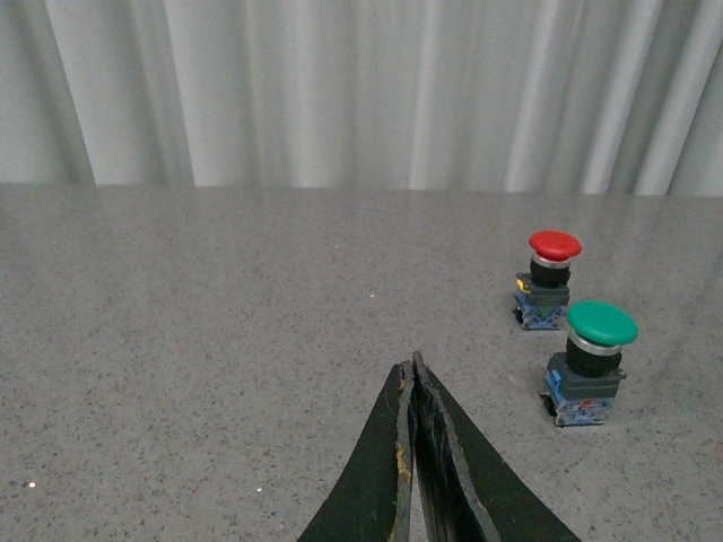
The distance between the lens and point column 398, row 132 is 617 millimeters.
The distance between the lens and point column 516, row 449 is 266 millimeters.
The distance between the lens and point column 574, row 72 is 587 millimeters.
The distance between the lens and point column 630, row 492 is 242 millimeters.
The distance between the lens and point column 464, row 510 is 61 millimeters.
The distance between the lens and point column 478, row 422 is 283 millimeters.
